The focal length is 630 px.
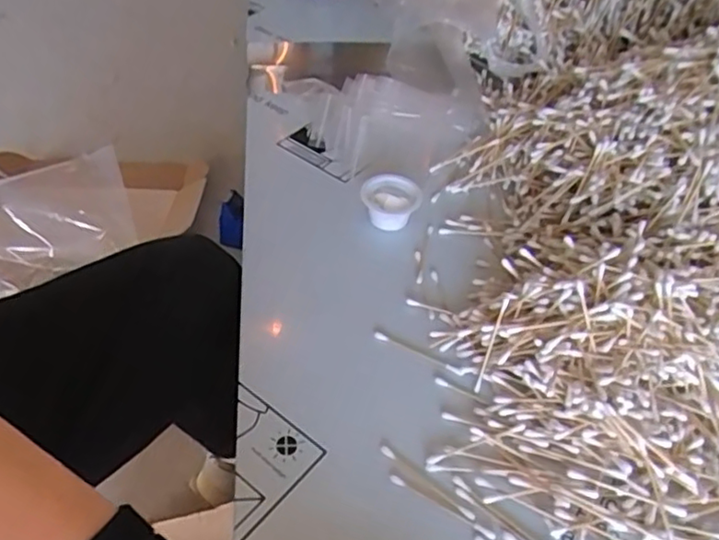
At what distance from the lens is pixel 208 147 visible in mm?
1369

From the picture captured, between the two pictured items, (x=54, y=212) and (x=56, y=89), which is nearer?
(x=54, y=212)

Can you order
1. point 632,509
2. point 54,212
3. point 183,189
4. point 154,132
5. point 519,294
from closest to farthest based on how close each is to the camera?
point 632,509 → point 519,294 → point 54,212 → point 183,189 → point 154,132

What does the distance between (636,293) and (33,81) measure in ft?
5.446

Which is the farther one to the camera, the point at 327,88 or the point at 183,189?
the point at 183,189

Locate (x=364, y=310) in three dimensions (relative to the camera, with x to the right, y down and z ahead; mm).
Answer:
(4, 33, 508)

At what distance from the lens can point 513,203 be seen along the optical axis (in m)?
0.594

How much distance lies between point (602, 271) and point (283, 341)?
0.805 feet

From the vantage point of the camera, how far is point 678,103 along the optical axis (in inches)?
19.10

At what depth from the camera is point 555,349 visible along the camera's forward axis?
427mm

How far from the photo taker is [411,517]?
15.37 inches

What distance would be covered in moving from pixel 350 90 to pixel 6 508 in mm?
561

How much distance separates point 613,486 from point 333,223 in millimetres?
334

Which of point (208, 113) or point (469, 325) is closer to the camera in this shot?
point (469, 325)

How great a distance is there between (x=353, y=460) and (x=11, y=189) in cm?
88.4

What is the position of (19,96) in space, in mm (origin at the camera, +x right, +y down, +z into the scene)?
(-884, -453, 1630)

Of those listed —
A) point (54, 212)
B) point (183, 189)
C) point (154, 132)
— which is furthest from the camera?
point (154, 132)

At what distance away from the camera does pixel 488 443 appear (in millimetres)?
422

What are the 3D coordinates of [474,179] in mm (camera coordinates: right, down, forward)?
(110, -86, 601)

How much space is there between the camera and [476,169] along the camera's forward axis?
605mm

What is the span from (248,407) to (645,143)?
0.374 meters

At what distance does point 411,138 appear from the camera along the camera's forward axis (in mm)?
694

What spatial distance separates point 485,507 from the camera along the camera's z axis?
1.292 ft
